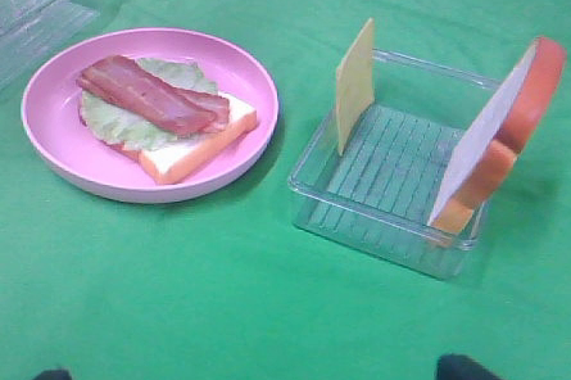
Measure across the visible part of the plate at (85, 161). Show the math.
Real span ≈ 20.0 cm
Opposite edges: (22, 115), (277, 115)
Span in pixels = 277 − 22 = 255 px
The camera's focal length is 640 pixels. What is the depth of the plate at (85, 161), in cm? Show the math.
Depth = focal length × real span / span in pixels = 640 × 20.0 / 255 = 50.2 cm
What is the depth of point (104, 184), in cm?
45.8
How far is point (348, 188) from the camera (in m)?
0.505
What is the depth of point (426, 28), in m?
0.665
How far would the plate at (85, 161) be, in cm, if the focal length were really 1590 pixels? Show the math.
Depth = focal length × real span / span in pixels = 1590 × 20.0 / 255 = 124.7 cm
